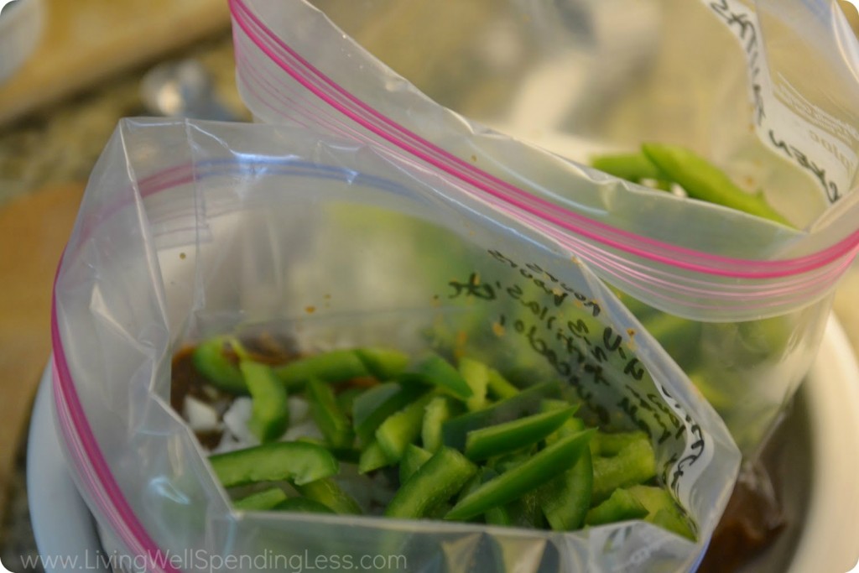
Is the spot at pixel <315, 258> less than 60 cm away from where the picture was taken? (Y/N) Y
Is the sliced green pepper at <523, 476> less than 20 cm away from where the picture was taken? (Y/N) N
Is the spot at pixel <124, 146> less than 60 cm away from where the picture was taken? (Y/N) Y
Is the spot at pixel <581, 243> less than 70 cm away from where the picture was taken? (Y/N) Y
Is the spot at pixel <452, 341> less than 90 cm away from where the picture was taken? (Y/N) Y
